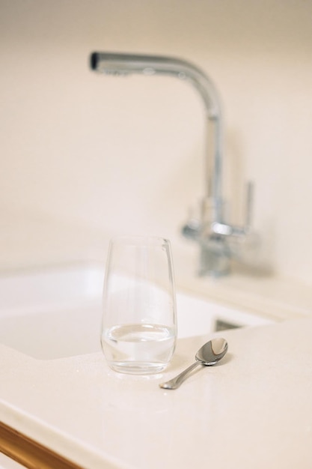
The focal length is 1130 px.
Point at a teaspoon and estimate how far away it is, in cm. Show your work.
Location: (201, 359)
Edges: (164, 388), (226, 341)
Apparent size = √((226 - 164)² + (388 - 341)²) = 78 px
Real size ≈ 7.6 cm
Depth = focal length × real size / apparent size = 1130 × 7.6 / 78 = 110.1 cm
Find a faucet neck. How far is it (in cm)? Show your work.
Location: (204, 93)
Edges: (131, 54), (221, 220)
Apparent size = √((221 - 131)² + (220 - 54)²) = 189 px
Real size ≈ 26.8 cm
Depth = focal length × real size / apparent size = 1130 × 26.8 / 189 = 160.2 cm
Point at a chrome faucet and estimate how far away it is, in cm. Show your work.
Location: (213, 198)
Edges: (152, 55), (228, 271)
Apparent size = √((228 - 152)² + (271 - 55)²) = 229 px
Real size ≈ 32.9 cm
Depth = focal length × real size / apparent size = 1130 × 32.9 / 229 = 162.3 cm
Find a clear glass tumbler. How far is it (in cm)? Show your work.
Location: (138, 306)
Edges: (138, 373), (140, 237)
Apparent size = √((140 - 138)² + (373 - 237)²) = 136 px
Real size ≈ 12.7 cm
Depth = focal length × real size / apparent size = 1130 × 12.7 / 136 = 105.5 cm
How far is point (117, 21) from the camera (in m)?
2.040
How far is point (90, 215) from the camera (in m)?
2.196
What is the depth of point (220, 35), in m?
1.787
